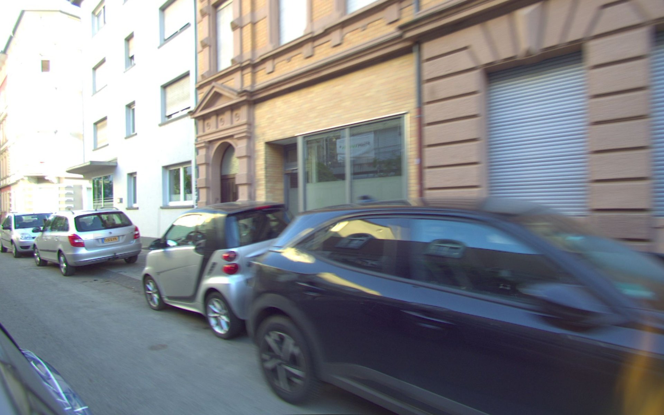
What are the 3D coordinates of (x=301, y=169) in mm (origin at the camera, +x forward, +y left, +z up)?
(7632, 558, 790)

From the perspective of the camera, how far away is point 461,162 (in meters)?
5.11

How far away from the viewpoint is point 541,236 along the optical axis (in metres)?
1.68

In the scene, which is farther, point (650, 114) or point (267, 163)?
point (267, 163)

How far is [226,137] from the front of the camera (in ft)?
30.6

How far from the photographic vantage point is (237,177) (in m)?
9.66

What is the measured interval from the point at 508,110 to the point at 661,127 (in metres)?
1.67

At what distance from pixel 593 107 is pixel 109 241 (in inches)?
376

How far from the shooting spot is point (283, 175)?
8864mm

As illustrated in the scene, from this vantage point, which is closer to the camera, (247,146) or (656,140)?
(656,140)

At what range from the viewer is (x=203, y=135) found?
32.7 ft

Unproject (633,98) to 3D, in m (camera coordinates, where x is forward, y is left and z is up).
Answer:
(3.87, -3.44, 1.17)

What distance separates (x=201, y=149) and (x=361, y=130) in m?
5.29

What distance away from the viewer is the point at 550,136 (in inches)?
183

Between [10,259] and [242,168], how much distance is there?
8.89 metres

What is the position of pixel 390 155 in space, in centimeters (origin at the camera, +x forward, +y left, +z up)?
(1254, -234, 181)

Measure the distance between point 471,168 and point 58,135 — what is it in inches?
1304

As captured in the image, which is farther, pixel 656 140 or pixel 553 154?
pixel 553 154

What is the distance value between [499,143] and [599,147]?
4.00 ft

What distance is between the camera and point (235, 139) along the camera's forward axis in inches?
362

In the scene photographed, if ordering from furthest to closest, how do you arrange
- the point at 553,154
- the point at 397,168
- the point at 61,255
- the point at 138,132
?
the point at 138,132
the point at 397,168
the point at 61,255
the point at 553,154

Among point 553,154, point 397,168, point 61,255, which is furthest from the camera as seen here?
point 397,168

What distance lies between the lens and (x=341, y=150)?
470 inches
